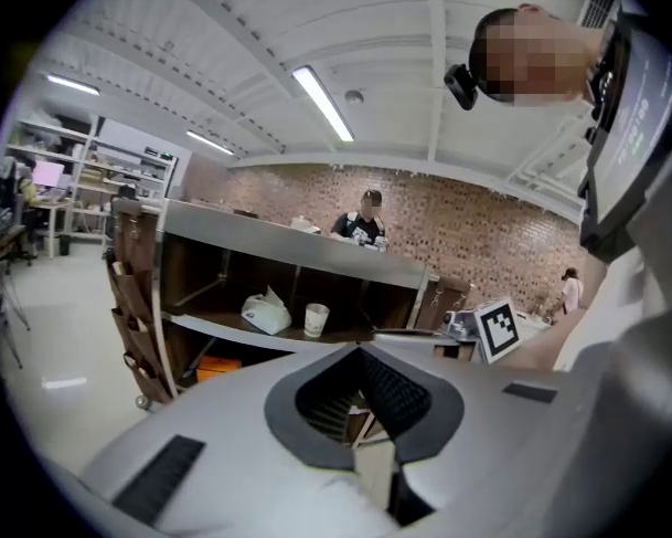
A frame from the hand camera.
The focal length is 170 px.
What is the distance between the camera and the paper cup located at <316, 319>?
Roughly 47.9 cm
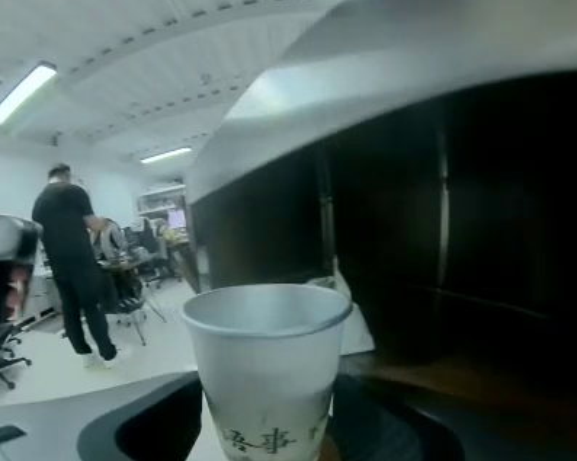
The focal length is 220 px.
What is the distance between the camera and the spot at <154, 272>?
Roughly 335.8 cm
